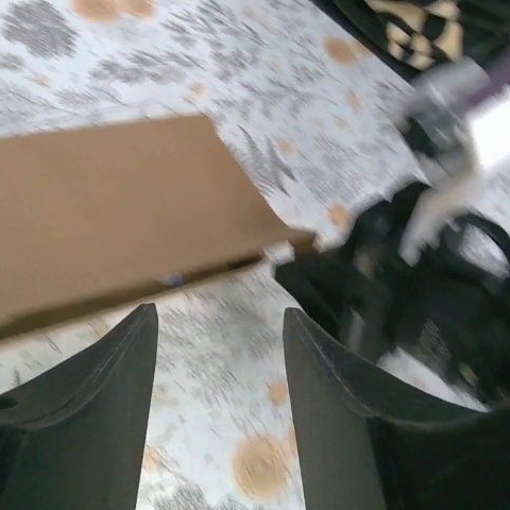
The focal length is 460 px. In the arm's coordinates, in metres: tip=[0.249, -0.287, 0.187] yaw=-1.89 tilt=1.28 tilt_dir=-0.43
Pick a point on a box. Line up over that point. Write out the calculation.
Box: at (90, 211)
Where the gripper would land: (133, 385)
Gap right in the image ≈ -0.042 m
Gap up in the image ≈ 0.090 m
Image right, in the arm's axes = (cos(yaw), sin(yaw)) = (cos(-1.89), sin(-1.89)) = (-0.314, -0.949)
Image up, in the arm's axes = (-sin(yaw), cos(yaw)) = (0.949, -0.314)
Move = gap right · image right + gap up · image up = -0.042 · (-0.314, -0.949) + 0.090 · (0.949, -0.314) = (0.099, 0.012) m
Goal = tip + move = (0.249, -0.287) + (0.099, 0.012) = (0.348, -0.275) m
Distance to move = √(0.099² + 0.012²) = 0.100 m
Lined up to begin with (within 0.02 m)? 0.100 ≥ 0.02, so no
